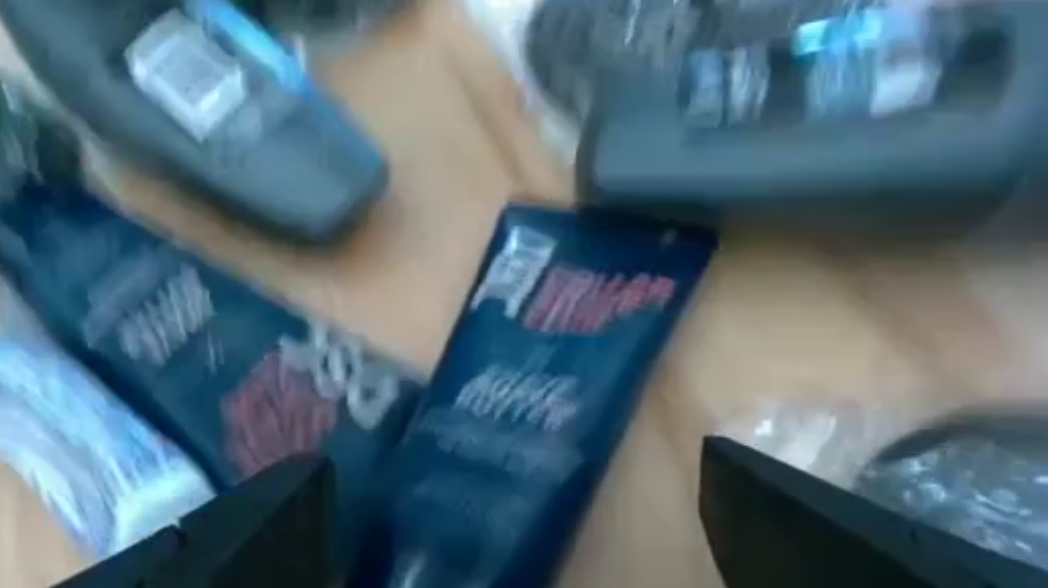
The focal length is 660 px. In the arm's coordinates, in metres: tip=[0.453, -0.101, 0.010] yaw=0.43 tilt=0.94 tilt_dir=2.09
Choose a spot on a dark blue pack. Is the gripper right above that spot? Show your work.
Dark blue pack: at (507, 422)
Where the gripper would land: (512, 462)
Gap right in the picture ≈ 0.000 m
Gap up in the picture ≈ 0.007 m
Picture right, in the arm's axes = (cos(yaw), sin(yaw)) = (cos(0.43), sin(0.43)) = (0.909, 0.417)
Picture up, in the arm's axes = (-sin(yaw), cos(yaw)) = (-0.417, 0.909)
Move = gap right × picture right + gap up × picture up = 0.000 × (0.909, 0.417) + 0.007 × (-0.417, 0.909) = (-0.003, 0.006) m
Target = tip + move = (0.453, -0.101) + (-0.003, 0.006) = (0.450, -0.095) m
Distance to move = √((-0.003)² + 0.006²) = 0.007 m
Lined up (within 0.02 m)? 0.007 < 0.02, so yes
